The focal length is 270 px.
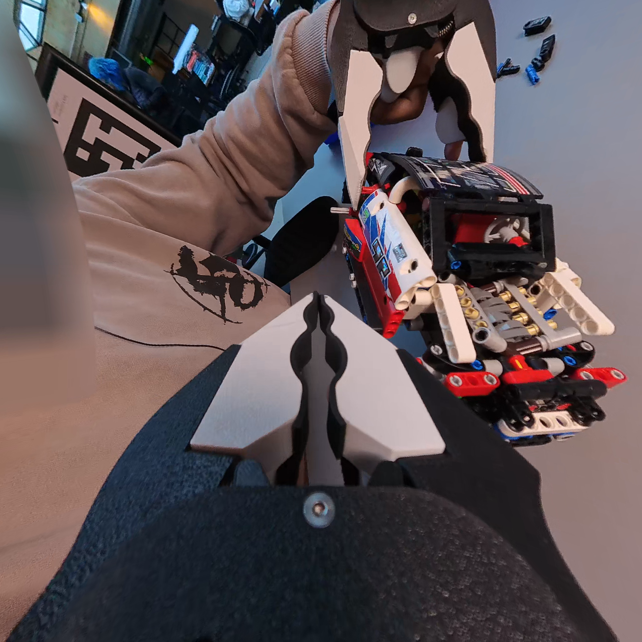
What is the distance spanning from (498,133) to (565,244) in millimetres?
144

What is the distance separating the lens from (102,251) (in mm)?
299

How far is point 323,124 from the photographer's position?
30.6 cm

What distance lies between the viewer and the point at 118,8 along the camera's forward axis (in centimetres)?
451.7

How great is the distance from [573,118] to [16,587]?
20.02 inches

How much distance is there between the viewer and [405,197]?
17.7 cm

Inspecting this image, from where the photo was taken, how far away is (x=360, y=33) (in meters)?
0.18

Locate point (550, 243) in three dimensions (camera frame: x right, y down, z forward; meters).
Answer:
(0.122, -0.041, 0.143)

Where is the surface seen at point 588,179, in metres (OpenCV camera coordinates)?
(0.191, -0.101, 0.193)

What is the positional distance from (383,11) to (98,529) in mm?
287

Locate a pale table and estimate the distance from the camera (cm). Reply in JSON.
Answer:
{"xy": [573, 139], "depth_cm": 20.9}

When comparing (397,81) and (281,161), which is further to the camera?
(281,161)

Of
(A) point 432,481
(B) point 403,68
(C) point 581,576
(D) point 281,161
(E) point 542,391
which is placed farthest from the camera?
(D) point 281,161

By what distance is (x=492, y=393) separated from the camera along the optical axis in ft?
0.39

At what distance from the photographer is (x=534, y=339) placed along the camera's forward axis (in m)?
0.12

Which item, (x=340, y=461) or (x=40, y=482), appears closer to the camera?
(x=40, y=482)

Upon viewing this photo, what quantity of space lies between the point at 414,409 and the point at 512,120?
318 millimetres

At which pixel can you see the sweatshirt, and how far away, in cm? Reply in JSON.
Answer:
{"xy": [174, 278], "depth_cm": 33.1}

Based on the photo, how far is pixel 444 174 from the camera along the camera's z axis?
0.15 meters
